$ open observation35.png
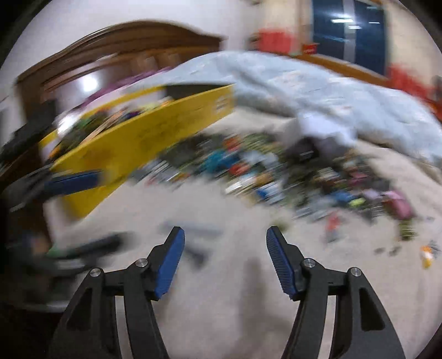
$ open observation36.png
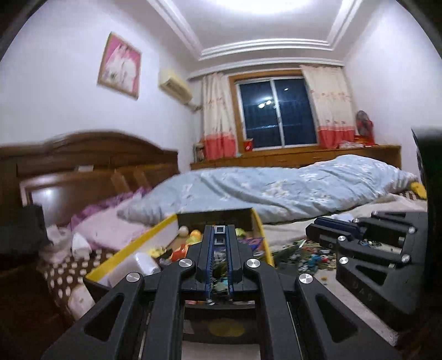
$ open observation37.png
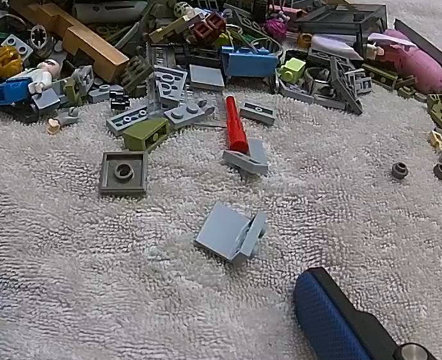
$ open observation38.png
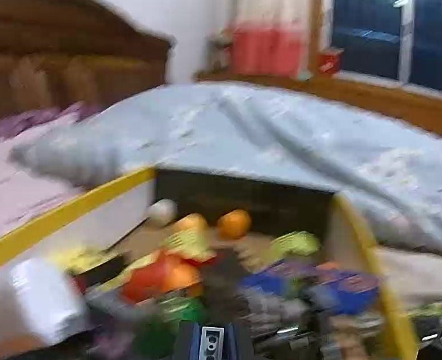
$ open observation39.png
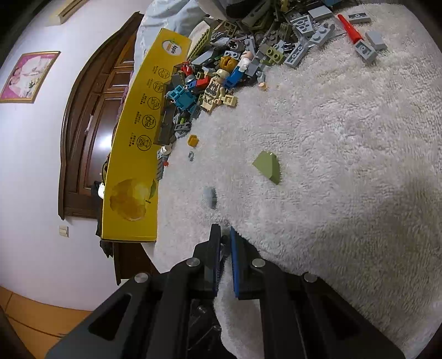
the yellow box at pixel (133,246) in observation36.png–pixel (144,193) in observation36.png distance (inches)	37.5
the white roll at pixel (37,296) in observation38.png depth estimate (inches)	6.8
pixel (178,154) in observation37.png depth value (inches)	5.7
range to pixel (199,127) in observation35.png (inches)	15.0
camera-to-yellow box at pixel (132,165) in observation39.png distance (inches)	9.3
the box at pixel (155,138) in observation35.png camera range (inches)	10.5
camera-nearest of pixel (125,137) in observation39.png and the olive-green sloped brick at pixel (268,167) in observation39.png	olive-green sloped brick at pixel (268,167) in observation39.png
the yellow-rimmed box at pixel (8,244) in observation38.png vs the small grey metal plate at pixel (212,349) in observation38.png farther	yellow-rimmed box
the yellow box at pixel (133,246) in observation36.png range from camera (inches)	14.8
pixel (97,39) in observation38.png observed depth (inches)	55.1
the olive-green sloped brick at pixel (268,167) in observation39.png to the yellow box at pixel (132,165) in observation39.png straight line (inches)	9.0
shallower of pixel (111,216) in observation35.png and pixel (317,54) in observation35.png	pixel (111,216) in observation35.png
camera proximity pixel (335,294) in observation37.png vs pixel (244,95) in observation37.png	pixel (335,294) in observation37.png
